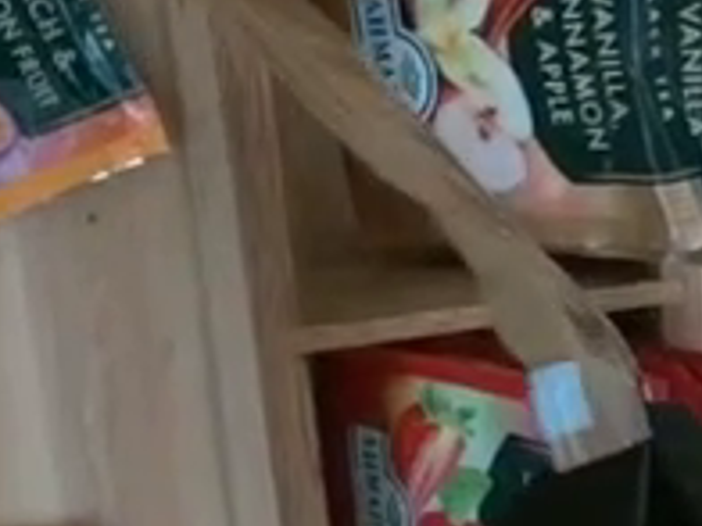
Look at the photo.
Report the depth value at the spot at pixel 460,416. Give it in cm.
Approx. 20.4 cm
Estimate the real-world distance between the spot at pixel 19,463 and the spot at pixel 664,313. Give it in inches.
Approx. 5.3 in
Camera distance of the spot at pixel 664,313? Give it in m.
Approx. 0.197 m
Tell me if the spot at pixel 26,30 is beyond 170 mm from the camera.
Yes
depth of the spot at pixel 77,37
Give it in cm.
Approx. 22.5 cm
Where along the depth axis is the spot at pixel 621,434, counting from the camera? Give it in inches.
Approx. 3.7 in
